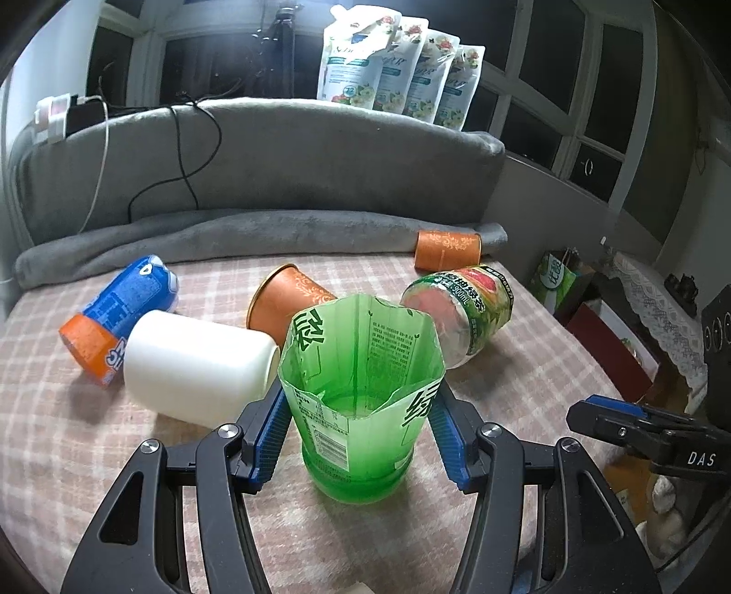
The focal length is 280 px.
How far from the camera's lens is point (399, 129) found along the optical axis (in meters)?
0.332

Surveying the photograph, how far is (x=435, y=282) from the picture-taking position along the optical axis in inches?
8.65

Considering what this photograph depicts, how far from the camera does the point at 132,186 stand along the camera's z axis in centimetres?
25.0

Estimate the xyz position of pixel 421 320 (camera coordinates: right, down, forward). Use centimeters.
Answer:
(2.4, 0.7, 11.3)

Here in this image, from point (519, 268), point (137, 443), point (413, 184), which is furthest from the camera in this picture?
point (519, 268)

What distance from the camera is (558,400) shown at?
0.236m

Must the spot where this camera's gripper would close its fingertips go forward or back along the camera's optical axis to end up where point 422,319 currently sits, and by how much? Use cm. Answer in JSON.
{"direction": "back", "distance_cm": 1.9}

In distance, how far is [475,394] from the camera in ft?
0.759

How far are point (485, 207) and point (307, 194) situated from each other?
1.080ft

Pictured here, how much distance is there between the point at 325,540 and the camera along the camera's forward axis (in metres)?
0.125

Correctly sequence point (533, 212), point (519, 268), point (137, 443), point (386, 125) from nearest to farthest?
point (137, 443)
point (386, 125)
point (533, 212)
point (519, 268)

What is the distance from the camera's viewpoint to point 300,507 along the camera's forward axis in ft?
0.458

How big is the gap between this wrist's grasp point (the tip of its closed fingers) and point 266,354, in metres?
0.061

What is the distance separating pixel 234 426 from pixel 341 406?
7.3cm

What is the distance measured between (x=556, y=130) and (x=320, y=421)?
6.530ft

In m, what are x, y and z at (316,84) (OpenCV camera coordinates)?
(-0.084, -0.420, 0.413)

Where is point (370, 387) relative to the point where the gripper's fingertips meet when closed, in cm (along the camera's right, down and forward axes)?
(0.5, 0.8, 1.0)

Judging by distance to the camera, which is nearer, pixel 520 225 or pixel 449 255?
pixel 449 255

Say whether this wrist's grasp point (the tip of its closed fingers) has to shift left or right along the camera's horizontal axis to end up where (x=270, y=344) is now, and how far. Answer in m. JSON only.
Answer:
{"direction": "left", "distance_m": 0.055}

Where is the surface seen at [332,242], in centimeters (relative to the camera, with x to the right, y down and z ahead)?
(-3.7, -8.0, 36.4)

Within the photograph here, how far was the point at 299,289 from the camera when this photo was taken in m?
0.208

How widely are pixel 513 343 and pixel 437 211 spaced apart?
0.837 ft

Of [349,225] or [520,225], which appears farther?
[520,225]

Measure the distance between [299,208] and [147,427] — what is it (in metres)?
0.319

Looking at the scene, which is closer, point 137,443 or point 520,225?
point 137,443

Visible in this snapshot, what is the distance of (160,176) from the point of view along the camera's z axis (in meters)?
0.261

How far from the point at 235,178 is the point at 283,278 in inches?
7.72
